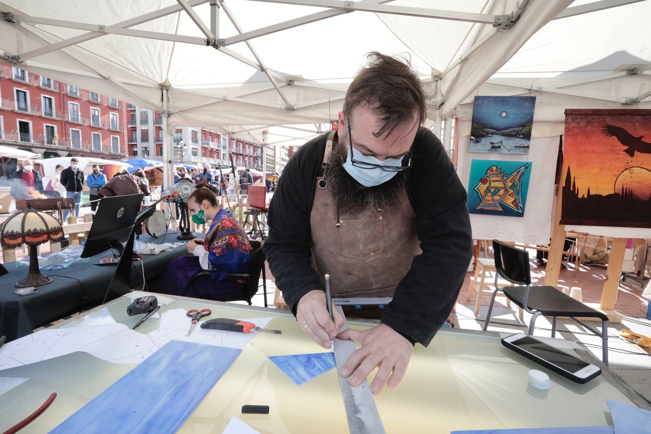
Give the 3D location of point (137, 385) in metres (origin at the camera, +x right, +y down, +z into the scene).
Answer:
(-0.52, 0.46, 0.84)

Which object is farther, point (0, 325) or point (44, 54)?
point (44, 54)

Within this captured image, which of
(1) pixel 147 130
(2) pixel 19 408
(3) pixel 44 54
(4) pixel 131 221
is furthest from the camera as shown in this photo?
(1) pixel 147 130

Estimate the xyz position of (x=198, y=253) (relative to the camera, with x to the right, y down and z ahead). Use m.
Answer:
(-1.24, 0.36, 3.00)

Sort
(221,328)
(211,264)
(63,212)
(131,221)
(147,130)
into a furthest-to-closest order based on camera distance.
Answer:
(147,130), (63,212), (211,264), (131,221), (221,328)

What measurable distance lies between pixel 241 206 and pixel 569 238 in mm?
7318

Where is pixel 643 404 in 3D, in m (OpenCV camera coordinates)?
(0.88, 0.52, 0.85)

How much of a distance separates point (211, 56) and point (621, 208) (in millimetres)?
5282

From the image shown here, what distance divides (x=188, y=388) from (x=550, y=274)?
4.05 meters

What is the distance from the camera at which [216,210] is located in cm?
354

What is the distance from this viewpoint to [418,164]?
122 cm

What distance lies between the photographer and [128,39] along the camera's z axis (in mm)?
3787

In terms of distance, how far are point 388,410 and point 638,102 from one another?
15.8ft

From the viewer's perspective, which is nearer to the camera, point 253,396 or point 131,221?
point 253,396

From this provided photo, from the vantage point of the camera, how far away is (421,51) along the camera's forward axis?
343cm

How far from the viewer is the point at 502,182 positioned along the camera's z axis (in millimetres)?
3449

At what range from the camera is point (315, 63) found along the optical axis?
171 inches

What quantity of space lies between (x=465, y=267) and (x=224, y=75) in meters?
4.86

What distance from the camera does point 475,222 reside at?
3.58 m

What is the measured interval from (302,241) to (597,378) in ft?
3.61

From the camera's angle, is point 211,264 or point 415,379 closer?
point 415,379

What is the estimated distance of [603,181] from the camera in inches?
122

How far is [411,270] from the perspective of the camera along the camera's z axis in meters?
1.06
